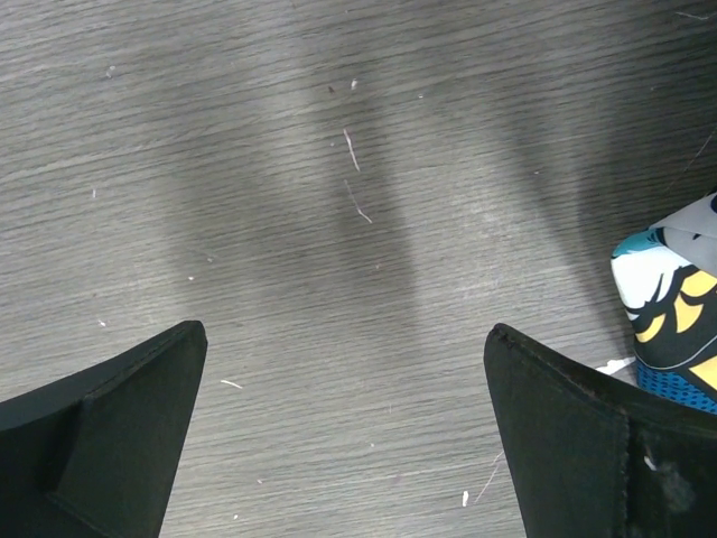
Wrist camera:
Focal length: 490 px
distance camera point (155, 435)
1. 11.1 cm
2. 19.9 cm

1

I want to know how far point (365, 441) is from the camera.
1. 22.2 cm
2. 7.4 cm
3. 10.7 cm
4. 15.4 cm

1

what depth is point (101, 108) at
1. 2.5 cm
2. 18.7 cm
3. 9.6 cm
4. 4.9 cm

2

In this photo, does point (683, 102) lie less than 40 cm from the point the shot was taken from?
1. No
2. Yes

2

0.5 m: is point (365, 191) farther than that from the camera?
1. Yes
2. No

2

